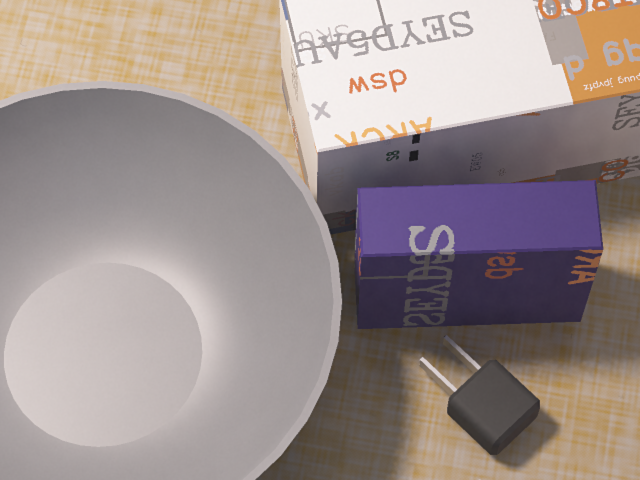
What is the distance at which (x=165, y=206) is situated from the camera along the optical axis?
0.752 metres

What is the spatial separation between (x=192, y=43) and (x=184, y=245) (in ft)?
0.313

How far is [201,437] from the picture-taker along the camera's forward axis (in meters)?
0.719

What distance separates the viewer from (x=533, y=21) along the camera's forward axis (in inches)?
28.39

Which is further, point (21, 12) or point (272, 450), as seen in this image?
point (21, 12)

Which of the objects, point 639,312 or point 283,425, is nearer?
point 283,425

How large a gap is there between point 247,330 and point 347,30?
0.118 metres

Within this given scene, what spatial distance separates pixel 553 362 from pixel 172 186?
6.27 inches

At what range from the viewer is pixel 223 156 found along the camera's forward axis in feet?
2.411

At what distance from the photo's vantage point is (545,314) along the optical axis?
740mm

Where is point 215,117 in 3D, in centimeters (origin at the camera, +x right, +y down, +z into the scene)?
(-3.9, -4.5, 72.6)

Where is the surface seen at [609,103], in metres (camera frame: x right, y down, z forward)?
(0.105, -0.050, 0.712)

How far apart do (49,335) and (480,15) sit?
201 millimetres

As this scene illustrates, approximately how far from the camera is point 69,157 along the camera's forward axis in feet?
2.452

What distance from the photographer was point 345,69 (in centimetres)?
71.2

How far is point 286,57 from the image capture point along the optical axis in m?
0.747

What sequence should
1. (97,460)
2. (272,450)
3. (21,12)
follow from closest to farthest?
(272,450), (97,460), (21,12)
